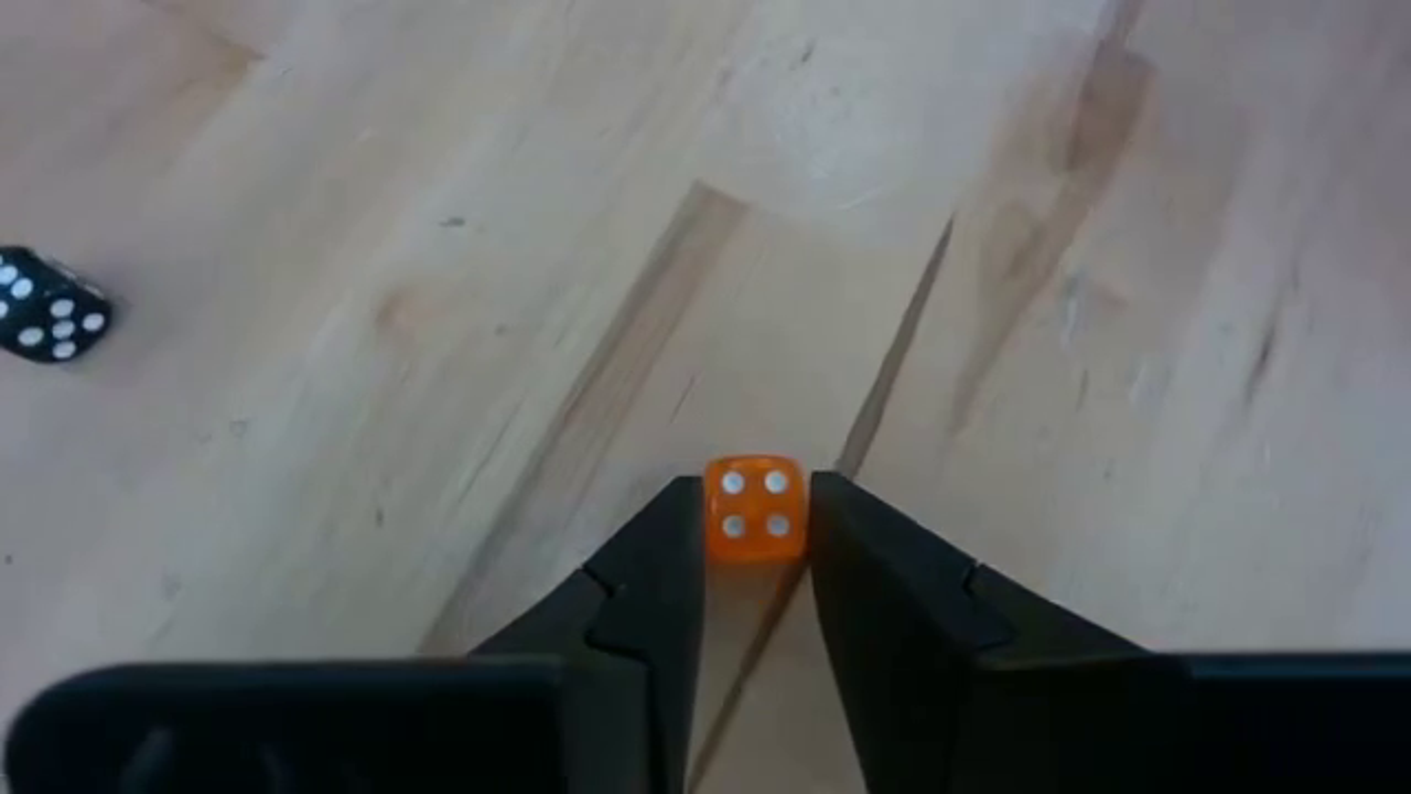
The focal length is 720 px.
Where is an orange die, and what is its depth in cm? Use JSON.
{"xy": [757, 484], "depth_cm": 10.2}
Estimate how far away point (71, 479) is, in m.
0.113
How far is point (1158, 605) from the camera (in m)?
0.108
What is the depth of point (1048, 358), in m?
0.119
